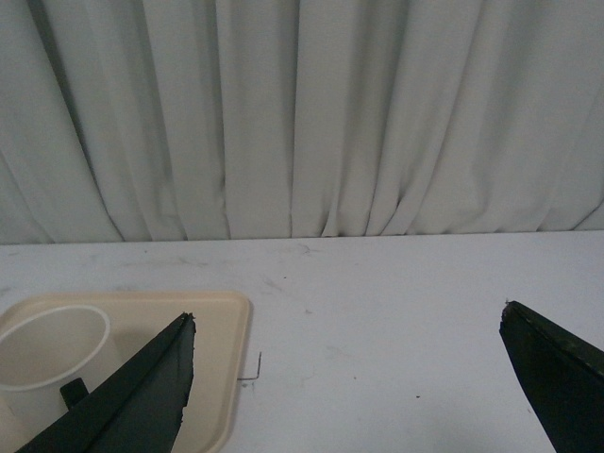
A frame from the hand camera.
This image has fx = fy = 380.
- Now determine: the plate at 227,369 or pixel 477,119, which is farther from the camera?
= pixel 477,119
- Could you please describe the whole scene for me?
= A pale, lightly marked work surface stretches out in front of a light grey curtain. On the left, a white rounded container sits on a beige tray with rounded corners. Dark gripper fingers reach in from both sides of the view.
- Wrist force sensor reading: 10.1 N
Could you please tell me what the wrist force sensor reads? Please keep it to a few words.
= 10.1 N
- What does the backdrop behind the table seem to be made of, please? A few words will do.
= Light grey fabric
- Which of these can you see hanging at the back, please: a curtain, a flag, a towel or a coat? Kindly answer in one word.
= Curtain
